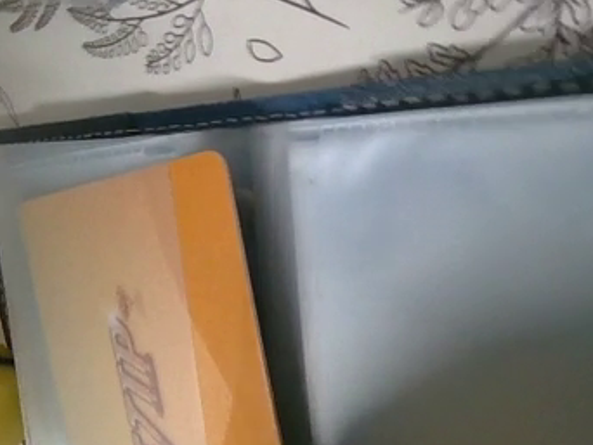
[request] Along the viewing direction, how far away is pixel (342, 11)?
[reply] 93 mm
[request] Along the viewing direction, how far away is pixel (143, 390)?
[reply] 109 mm
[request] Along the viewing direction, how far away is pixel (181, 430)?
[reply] 104 mm
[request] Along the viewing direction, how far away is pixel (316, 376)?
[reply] 95 mm
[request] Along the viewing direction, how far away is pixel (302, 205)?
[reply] 93 mm
